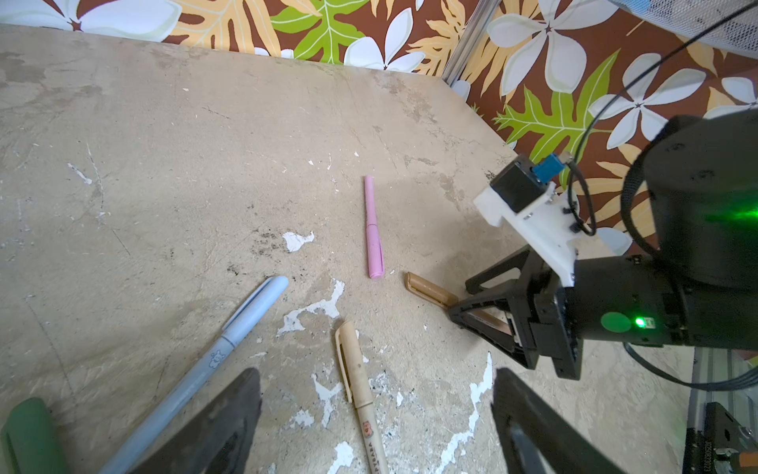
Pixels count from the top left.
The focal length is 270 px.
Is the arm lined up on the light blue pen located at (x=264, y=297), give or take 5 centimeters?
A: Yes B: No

B

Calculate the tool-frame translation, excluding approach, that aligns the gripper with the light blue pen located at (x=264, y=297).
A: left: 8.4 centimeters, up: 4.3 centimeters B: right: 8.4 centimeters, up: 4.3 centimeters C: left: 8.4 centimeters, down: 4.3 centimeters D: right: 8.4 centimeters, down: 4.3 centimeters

C

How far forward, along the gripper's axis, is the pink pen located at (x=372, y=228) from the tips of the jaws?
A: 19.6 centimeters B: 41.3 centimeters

A

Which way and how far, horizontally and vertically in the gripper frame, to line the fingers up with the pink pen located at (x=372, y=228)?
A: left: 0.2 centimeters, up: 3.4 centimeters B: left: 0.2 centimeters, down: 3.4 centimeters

B

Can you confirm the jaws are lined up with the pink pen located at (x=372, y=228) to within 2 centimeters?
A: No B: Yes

A

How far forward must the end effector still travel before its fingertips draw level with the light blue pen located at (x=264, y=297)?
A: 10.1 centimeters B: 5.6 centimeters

A

